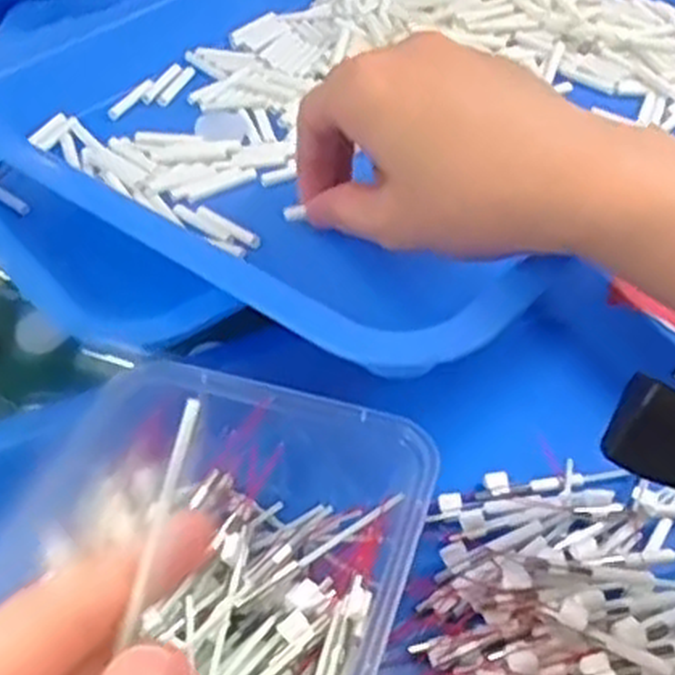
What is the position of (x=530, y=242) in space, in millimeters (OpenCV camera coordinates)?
(58, -28, 275)

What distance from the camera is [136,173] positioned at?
0.378 m

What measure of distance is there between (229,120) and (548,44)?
0.161 metres

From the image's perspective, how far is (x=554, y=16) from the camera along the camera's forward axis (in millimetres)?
451

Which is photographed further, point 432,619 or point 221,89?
point 221,89

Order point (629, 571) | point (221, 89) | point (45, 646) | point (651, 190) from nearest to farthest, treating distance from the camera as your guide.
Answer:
point (45, 646) → point (651, 190) → point (629, 571) → point (221, 89)

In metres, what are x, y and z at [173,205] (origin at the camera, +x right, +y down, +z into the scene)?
(-0.064, -0.052, 0.367)

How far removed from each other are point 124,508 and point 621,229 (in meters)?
0.175

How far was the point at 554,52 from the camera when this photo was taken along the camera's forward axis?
443mm

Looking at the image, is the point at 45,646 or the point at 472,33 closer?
the point at 45,646

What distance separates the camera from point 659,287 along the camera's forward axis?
0.862 feet

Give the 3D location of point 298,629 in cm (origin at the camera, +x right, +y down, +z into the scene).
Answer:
(-1.2, 9.0, 28.5)

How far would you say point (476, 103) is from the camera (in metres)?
0.277

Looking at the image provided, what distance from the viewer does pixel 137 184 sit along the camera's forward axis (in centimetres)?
37.2

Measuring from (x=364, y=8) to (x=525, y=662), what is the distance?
330 mm

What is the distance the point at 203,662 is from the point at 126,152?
0.689 ft

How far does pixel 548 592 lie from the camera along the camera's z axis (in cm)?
31.0

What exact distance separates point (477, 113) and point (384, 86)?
3.2 cm

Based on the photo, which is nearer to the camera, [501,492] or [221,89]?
[501,492]

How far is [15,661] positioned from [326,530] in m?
0.181

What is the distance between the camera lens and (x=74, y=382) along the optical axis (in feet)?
1.261

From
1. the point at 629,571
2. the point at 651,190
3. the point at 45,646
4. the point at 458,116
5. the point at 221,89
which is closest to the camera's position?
the point at 45,646

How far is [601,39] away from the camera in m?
0.445
